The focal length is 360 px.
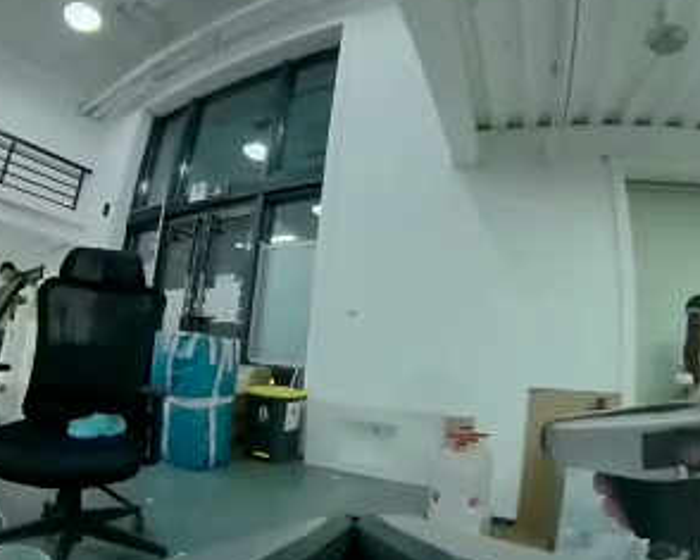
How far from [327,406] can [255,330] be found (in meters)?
1.27

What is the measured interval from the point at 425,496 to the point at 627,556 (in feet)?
3.87

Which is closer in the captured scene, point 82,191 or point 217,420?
point 217,420

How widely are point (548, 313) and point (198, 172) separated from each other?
13.730 feet

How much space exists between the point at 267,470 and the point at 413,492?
0.96m

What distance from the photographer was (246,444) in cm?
235.9

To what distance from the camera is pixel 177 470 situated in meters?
1.85

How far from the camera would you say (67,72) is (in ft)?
13.56

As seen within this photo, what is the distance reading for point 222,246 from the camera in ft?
12.62

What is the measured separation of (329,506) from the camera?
1.64 metres

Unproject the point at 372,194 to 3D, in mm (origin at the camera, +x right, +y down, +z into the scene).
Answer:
(180, -693, 2899)

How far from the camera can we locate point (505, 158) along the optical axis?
254.5 centimetres

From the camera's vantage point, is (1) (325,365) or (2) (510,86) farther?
(1) (325,365)

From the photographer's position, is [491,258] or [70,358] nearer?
[70,358]

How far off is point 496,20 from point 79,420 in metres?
2.57

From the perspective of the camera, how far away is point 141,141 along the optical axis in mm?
4714

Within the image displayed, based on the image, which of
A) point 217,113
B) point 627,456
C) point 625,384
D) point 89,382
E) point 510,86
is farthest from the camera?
point 217,113

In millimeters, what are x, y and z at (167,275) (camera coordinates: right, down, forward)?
(-2177, -105, 4064)

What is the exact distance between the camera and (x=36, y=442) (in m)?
0.76

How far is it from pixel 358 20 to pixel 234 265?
115.69 inches

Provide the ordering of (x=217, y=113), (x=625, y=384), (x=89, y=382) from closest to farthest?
(x=89, y=382)
(x=625, y=384)
(x=217, y=113)

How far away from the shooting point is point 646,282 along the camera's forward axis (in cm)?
205.5

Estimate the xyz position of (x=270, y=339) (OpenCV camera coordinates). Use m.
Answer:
(-0.757, 0.553, 3.310)
